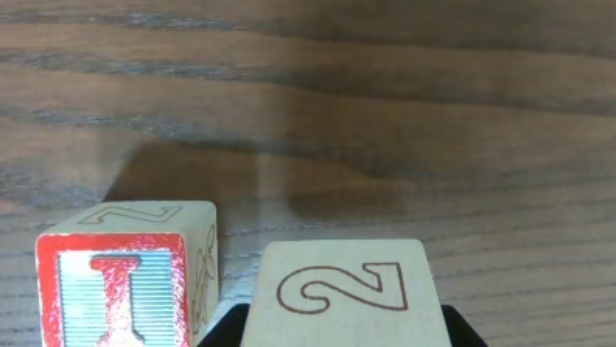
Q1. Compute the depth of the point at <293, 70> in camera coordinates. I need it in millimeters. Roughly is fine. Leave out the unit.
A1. 126

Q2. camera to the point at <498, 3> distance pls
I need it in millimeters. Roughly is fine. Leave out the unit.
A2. 122

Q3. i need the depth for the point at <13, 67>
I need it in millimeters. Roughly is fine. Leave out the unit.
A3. 127

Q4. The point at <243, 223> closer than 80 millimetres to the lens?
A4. no

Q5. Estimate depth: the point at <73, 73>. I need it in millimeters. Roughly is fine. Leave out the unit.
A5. 127

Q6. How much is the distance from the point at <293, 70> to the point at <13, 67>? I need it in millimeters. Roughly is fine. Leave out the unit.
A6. 69

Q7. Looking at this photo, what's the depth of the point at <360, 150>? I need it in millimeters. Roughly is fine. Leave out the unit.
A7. 129

